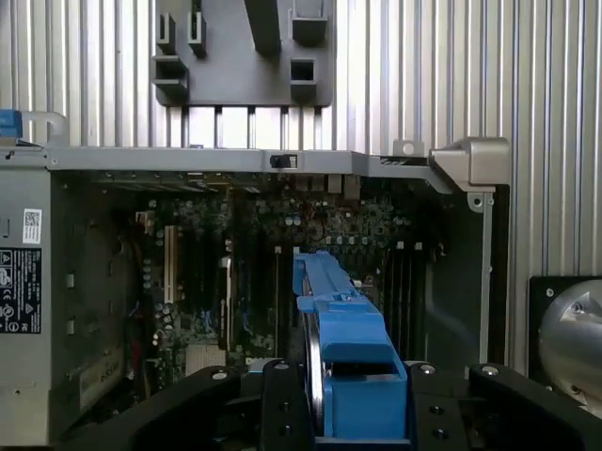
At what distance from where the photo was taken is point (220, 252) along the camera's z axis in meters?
0.42

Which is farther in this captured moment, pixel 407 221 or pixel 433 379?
pixel 407 221

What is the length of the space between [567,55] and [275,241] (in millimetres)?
420

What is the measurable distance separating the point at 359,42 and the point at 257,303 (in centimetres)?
33.1

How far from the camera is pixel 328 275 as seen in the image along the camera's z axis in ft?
0.53

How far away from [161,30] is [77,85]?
0.408 ft

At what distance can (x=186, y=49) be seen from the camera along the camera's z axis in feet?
1.41

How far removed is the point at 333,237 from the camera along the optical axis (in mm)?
417

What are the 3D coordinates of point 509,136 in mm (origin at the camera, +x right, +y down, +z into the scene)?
(251, -111, 444)

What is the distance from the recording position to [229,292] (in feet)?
1.15

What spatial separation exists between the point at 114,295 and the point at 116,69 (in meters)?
0.27

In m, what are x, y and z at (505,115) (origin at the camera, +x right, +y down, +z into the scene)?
(0.247, -0.137, 0.444)

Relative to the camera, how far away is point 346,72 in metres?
0.44

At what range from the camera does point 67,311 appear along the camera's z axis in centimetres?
29.1

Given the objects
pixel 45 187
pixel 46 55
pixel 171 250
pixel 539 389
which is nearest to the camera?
pixel 539 389

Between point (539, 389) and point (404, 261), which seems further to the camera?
point (404, 261)

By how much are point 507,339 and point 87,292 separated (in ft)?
1.54

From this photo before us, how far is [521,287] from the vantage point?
450 mm

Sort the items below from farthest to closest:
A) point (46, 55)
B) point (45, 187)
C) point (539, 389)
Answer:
point (46, 55), point (45, 187), point (539, 389)

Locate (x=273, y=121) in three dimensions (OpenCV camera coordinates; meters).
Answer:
(-0.035, -0.127, 0.439)

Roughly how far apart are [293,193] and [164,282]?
17.7cm

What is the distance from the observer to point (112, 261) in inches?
14.24

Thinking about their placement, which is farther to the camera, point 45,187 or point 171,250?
point 171,250
